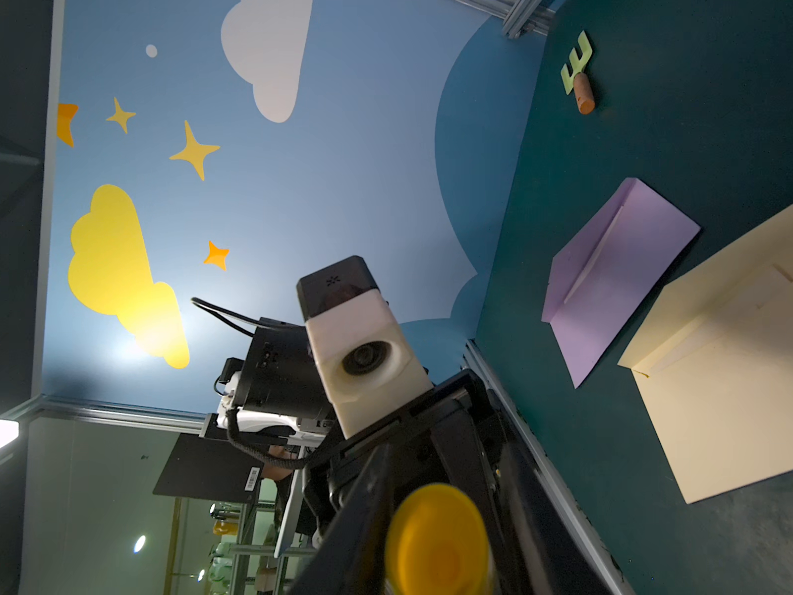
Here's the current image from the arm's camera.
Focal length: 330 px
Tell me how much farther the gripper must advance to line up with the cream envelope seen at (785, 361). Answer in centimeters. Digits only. 11.2
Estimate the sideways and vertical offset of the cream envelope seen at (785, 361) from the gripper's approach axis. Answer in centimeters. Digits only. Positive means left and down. (-22.3, 5.6)
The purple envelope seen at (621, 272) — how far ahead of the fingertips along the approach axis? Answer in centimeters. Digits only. 27.9
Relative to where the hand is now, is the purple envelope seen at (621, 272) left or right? right
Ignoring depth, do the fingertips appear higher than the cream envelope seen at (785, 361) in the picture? no
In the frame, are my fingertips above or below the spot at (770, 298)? below
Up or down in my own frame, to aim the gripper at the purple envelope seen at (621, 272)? down
